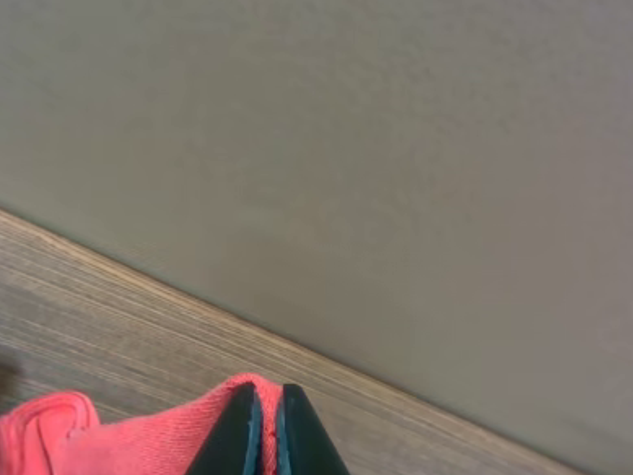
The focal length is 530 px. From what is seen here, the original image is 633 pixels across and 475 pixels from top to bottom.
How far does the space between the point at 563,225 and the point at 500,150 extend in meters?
0.067

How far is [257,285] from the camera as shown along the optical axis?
0.385 metres

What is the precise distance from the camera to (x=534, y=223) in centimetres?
31.7

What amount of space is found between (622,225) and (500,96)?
113mm

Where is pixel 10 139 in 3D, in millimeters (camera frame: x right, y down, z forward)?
(-193, -62, 316)

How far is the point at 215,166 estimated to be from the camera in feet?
1.029

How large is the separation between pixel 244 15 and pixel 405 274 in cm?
19.5

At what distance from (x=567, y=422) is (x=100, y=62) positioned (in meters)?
0.449

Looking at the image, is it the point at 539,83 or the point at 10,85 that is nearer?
the point at 539,83

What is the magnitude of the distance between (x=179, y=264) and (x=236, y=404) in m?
0.308

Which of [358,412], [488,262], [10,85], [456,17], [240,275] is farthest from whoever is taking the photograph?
[358,412]

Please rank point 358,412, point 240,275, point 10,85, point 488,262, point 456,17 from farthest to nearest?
point 358,412, point 240,275, point 488,262, point 10,85, point 456,17

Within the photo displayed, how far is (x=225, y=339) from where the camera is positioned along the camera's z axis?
0.391 metres

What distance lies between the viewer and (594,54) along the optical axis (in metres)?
0.246

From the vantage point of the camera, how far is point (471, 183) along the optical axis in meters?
0.302

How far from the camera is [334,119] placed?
0.283 m

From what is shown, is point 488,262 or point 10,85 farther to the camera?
point 488,262

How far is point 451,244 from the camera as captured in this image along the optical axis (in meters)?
0.336

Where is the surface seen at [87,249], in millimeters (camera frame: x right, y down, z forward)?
(-169, 9, 377)

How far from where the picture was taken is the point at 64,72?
0.918ft

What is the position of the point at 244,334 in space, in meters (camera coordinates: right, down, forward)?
(-0.055, 0.074, 0.404)

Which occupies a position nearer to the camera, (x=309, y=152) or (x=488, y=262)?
(x=309, y=152)

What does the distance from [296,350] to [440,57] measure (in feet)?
0.825
